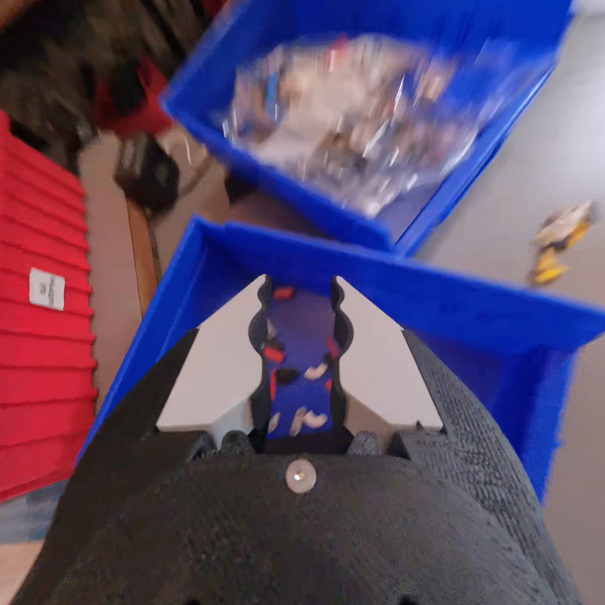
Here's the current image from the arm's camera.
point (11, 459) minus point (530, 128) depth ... -0.054 metres
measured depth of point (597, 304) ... 0.207 metres
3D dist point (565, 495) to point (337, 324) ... 0.233 metres
